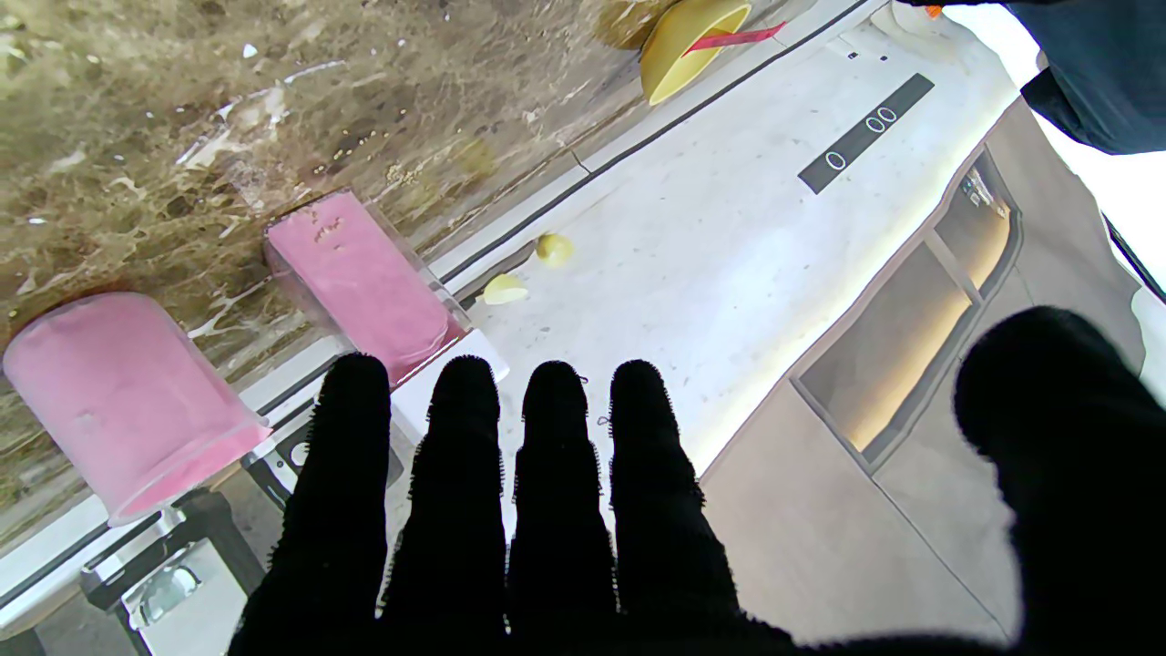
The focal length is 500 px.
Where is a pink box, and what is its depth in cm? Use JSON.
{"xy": [363, 282], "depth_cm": 25.7}
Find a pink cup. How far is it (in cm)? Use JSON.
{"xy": [123, 402], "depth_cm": 19.1}
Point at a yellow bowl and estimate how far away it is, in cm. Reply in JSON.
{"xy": [682, 35], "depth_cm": 36.6}
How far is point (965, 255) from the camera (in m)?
0.666
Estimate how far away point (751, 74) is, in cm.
65.4
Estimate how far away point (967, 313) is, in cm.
64.3
